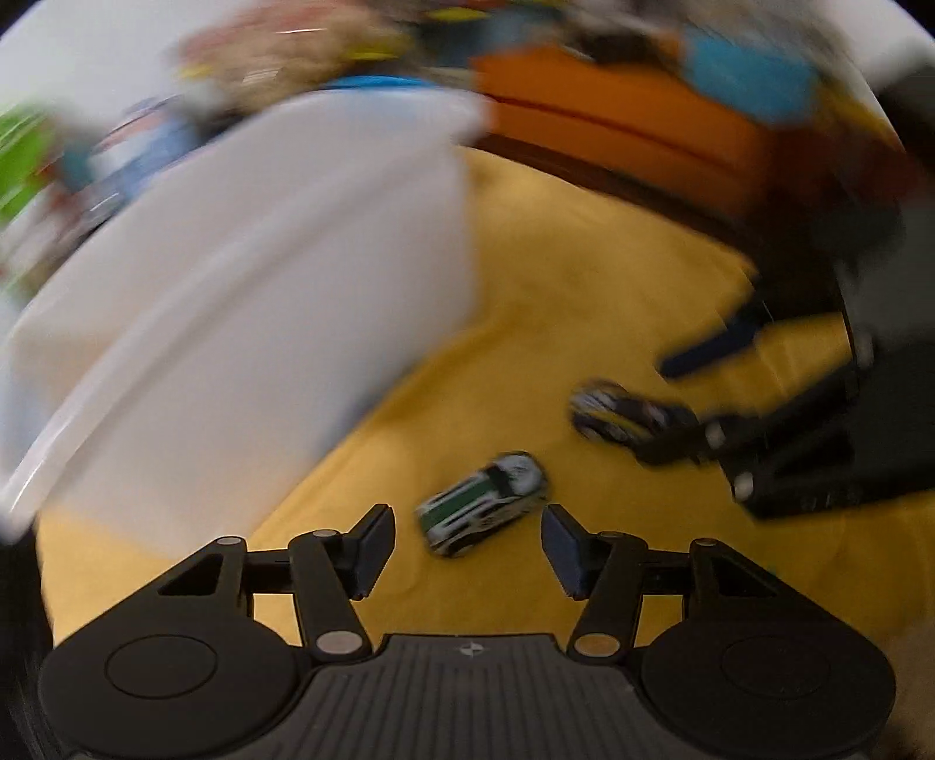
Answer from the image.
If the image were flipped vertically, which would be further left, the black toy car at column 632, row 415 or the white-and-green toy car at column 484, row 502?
the white-and-green toy car
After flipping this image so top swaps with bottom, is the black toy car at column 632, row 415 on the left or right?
right
